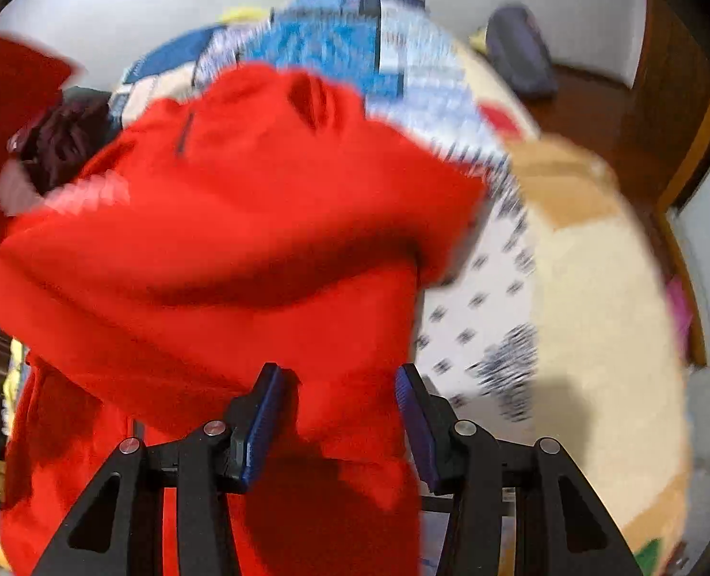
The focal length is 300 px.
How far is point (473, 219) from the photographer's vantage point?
6.40 inches

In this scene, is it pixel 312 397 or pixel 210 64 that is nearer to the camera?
pixel 312 397

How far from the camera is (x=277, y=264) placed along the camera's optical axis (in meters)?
0.127

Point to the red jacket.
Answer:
(249, 213)

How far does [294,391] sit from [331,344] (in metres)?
0.026

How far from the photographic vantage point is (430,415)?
8.2cm

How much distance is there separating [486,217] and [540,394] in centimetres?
10.3

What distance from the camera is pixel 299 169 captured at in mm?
160

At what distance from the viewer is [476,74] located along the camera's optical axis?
296mm

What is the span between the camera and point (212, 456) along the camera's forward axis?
60 mm

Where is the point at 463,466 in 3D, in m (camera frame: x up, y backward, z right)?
(-0.047, -0.064, 0.030)

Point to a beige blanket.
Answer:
(598, 318)

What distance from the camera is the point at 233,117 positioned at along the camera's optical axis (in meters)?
0.195

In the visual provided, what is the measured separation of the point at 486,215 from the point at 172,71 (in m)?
0.642

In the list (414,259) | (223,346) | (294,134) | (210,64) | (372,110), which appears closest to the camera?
(223,346)

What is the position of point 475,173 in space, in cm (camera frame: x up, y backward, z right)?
(7.6, -17.3, 8.0)

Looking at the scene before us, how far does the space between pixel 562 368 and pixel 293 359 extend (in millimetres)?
131

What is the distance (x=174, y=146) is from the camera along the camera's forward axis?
20.3 cm
